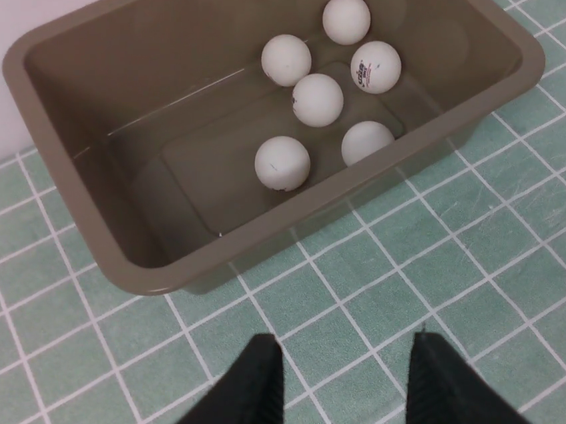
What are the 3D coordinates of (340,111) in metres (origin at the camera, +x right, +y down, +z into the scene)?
(0.045, -0.079, 0.470)

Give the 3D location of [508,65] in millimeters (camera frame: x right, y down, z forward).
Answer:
(153, -99, 401)

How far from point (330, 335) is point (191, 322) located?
0.304 ft

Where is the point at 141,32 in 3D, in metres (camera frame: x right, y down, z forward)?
(-0.101, -0.130, 0.451)

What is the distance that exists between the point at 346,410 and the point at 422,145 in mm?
168

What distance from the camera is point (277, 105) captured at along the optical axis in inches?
19.57

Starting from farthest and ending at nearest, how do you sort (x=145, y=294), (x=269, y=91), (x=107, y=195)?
(x=269, y=91)
(x=107, y=195)
(x=145, y=294)

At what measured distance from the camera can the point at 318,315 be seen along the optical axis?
0.400 meters

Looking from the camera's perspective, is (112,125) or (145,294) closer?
(145,294)

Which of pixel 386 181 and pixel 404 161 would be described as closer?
pixel 404 161

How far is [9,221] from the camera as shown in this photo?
0.463m

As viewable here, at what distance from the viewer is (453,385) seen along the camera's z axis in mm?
90

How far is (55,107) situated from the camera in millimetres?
422

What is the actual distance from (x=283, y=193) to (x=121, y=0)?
17.4 cm

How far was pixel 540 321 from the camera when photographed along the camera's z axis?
38.2 centimetres

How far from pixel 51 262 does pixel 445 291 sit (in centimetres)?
27.6

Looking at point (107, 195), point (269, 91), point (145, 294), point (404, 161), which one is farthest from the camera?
point (269, 91)

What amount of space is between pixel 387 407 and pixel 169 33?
1.017ft

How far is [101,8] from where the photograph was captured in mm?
432

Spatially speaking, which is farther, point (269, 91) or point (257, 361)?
point (269, 91)

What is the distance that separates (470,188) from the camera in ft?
1.445

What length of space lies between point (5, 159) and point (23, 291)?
0.121 meters

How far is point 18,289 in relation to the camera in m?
0.432
